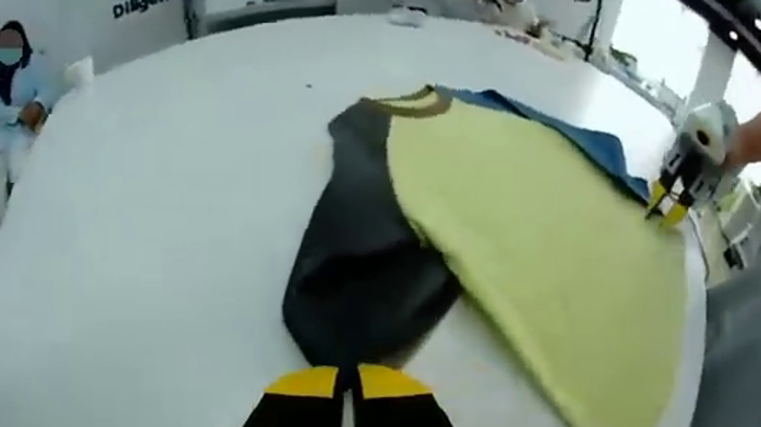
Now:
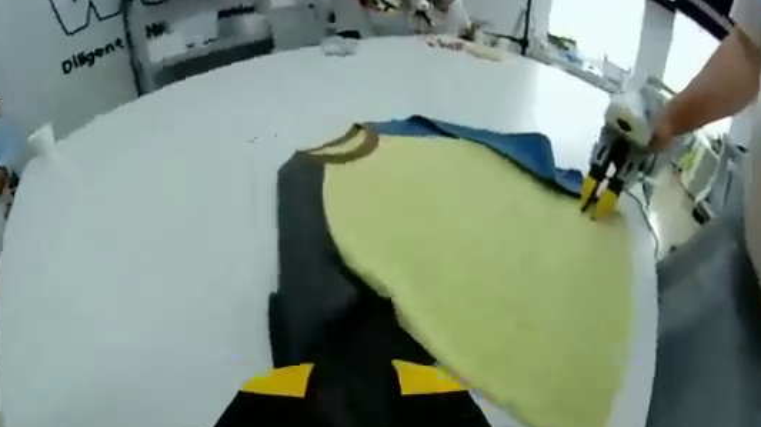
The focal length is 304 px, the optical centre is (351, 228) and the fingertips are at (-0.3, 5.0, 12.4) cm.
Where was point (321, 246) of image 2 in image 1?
[379, 191]
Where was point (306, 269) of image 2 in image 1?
[350, 209]
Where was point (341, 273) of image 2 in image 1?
[394, 219]
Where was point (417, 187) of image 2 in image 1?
[489, 159]
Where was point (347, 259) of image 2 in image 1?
[407, 209]
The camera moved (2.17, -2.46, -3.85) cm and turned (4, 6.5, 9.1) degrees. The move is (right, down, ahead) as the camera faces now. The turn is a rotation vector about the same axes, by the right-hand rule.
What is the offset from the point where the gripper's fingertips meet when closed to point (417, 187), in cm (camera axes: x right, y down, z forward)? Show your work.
Match in image 1: (489, 159)
Lens distortion: too large to triangulate
Depth by eye ≈ 34.3 cm
Right of the camera ≈ 7.6 cm
Down from the camera ≈ -4.7 cm
From the fingertips = (right, down, depth) - fingertips = (7.6, -4.7, 34.3) - (-0.3, 5.0, 12.4) = (7.9, -9.7, 21.9) cm
Would closing now pinch that exact spot? no
